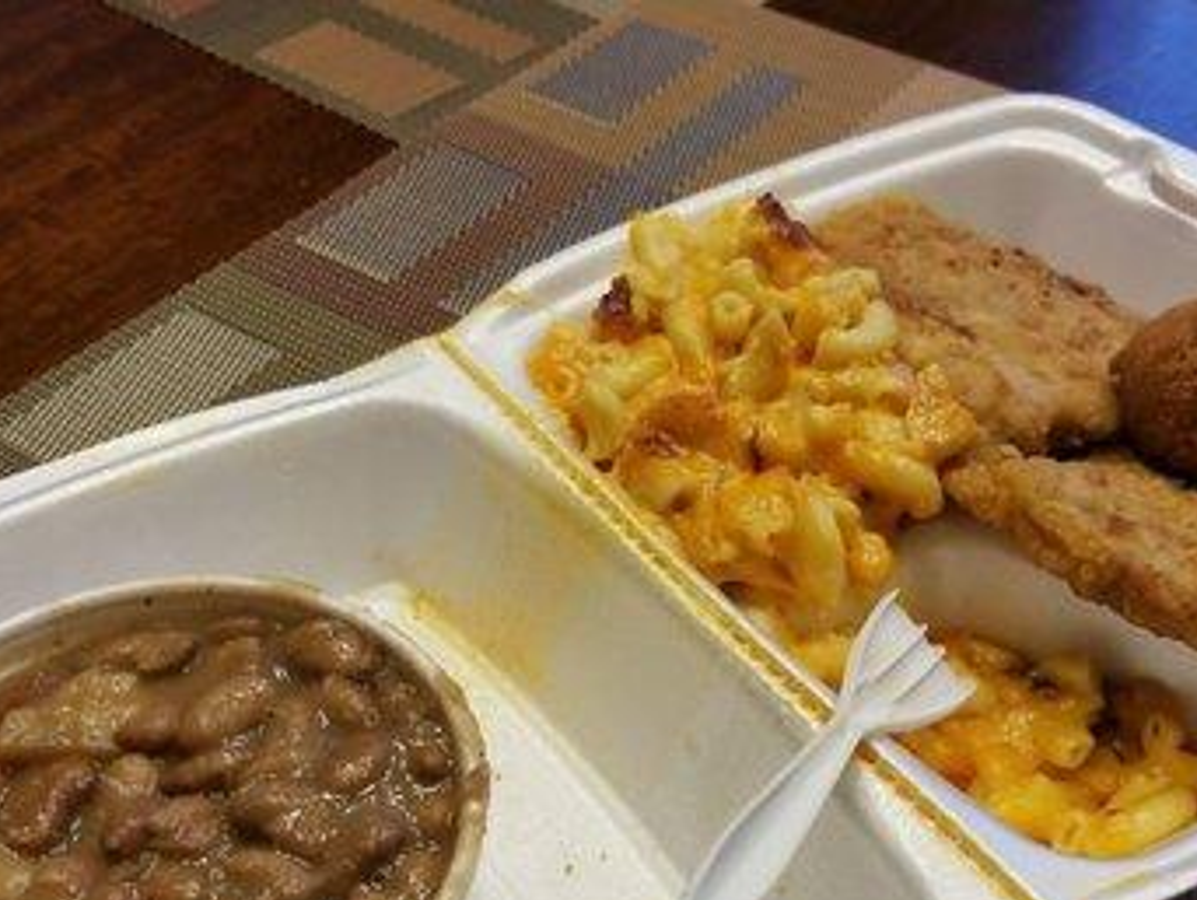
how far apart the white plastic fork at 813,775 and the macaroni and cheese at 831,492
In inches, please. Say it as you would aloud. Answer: Three inches.
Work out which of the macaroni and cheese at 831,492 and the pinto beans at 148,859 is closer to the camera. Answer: The pinto beans.
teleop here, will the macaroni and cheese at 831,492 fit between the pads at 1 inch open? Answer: No.
